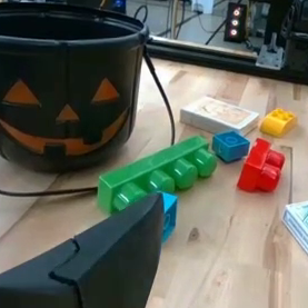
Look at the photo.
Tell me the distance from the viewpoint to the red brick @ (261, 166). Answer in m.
0.358 m
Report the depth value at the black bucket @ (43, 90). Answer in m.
0.338 m
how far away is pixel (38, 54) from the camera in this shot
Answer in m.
0.318 m
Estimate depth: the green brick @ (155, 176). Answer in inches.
13.5 in
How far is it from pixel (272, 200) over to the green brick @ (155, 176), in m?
0.122 m
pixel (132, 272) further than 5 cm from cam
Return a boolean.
true
